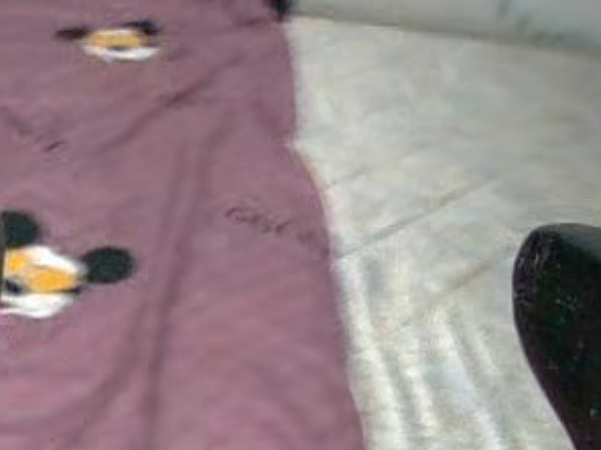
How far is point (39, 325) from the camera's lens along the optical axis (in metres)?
0.597

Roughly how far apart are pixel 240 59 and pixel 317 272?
17.19 inches

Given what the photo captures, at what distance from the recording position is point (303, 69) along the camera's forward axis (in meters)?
1.162

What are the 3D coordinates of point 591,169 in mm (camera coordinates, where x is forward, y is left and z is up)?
(1057, -355, 70)

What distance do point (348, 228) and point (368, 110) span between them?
29.7cm

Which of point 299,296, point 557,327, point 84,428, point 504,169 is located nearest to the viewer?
point 557,327

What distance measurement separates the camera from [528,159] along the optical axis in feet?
3.433

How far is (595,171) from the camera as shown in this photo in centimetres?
105.3

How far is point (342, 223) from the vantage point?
83.6 cm

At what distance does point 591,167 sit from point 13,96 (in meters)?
0.699

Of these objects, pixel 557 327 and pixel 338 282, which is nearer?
pixel 557 327

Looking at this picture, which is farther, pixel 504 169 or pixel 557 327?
pixel 504 169

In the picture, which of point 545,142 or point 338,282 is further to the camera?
point 545,142

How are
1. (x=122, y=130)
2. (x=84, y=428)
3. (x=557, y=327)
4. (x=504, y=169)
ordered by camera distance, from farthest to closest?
(x=504, y=169) → (x=122, y=130) → (x=84, y=428) → (x=557, y=327)

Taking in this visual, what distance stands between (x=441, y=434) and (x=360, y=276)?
187 millimetres

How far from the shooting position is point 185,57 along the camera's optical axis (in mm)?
1037

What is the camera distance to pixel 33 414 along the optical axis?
1.714ft

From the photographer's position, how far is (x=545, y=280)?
0.323 ft

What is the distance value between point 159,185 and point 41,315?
21.5cm

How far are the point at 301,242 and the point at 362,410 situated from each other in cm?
18.4

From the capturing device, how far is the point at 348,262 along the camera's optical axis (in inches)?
30.80

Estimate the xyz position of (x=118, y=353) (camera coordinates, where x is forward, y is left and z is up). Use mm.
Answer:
(580, 130, -91)

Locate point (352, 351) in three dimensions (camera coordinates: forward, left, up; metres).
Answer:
(0.677, -0.040, -0.101)
